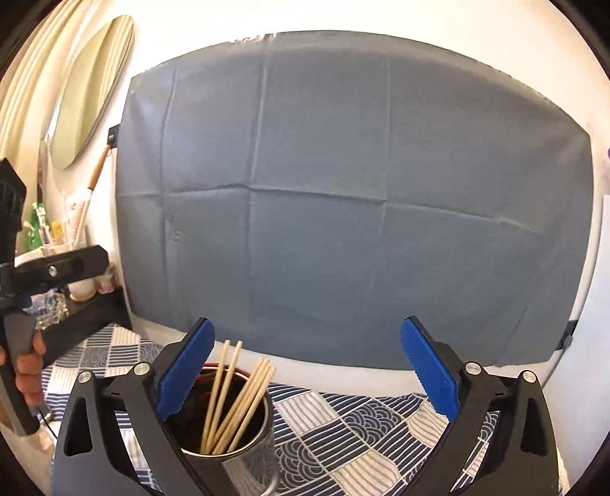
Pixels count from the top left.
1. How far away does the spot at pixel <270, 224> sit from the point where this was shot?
It's roughly 0.357 metres from the lens.
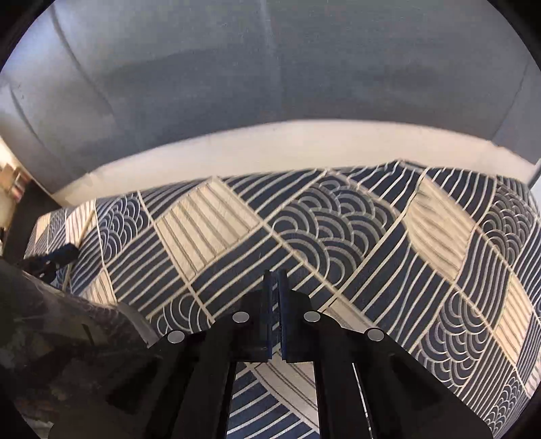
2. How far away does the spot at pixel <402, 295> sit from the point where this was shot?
It's roughly 0.114 metres from the lens.
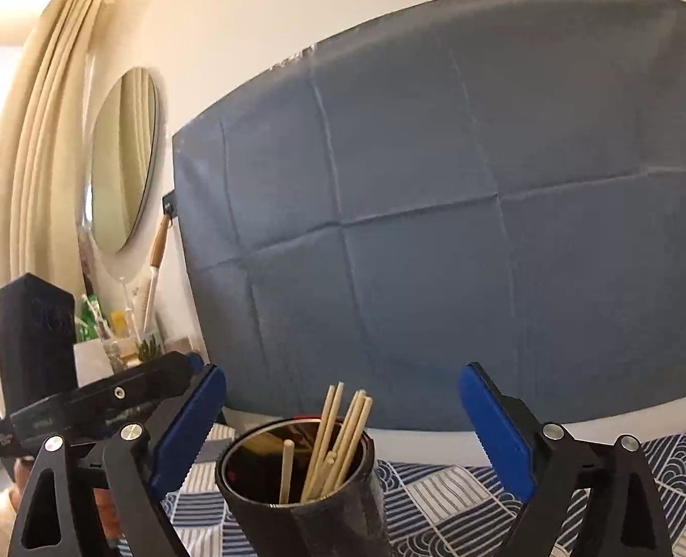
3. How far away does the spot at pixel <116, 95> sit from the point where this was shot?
It's roughly 0.669 metres from the lens.
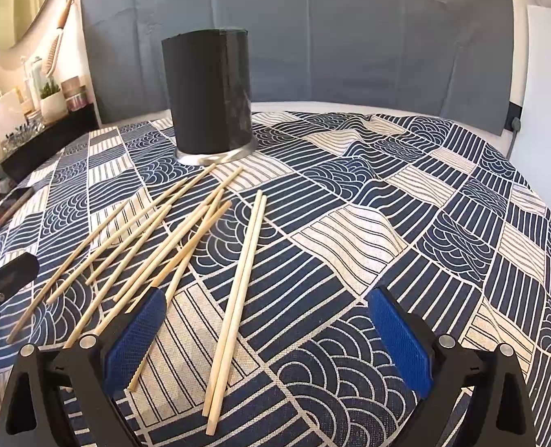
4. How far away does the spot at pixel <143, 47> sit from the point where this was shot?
It's roughly 0.422 metres from the lens.
